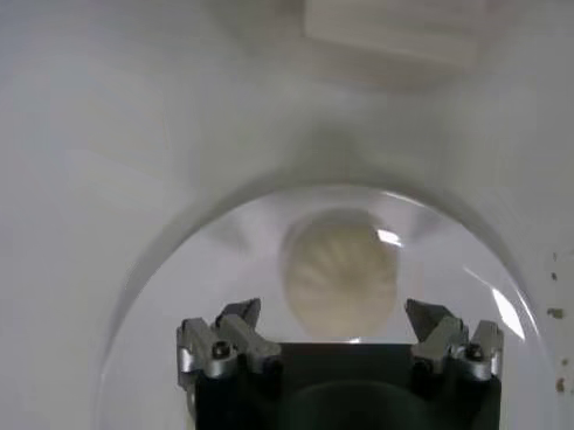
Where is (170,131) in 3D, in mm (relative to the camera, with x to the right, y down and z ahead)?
(-86, -62, 295)

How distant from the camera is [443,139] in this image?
12.12 inches

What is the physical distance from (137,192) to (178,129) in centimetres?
5.5

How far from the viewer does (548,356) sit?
293mm

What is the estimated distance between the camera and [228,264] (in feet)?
0.891

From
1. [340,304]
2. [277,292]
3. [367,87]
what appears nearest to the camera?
[340,304]

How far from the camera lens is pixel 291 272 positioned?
26.2 centimetres

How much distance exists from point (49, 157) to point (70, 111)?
0.036 m

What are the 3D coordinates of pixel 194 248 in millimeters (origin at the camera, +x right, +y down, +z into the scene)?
(-61, 22, 263)

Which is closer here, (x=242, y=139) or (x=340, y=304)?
(x=340, y=304)

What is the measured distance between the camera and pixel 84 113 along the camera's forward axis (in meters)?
0.293

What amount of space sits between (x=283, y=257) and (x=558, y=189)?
24.1 centimetres

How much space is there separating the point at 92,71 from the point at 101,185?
0.279 ft

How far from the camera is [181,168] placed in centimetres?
29.3

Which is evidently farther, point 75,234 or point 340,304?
point 75,234

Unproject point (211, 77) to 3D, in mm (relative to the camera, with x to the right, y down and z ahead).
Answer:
(-57, -105, 302)

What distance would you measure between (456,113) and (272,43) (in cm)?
16.0

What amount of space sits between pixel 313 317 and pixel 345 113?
158mm

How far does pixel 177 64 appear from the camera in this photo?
0.989 ft

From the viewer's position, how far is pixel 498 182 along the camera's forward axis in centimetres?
30.7

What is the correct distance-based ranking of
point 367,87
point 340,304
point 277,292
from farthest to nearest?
1. point 367,87
2. point 277,292
3. point 340,304

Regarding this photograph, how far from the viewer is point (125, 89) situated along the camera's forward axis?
0.297 meters

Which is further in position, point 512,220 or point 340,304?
point 512,220
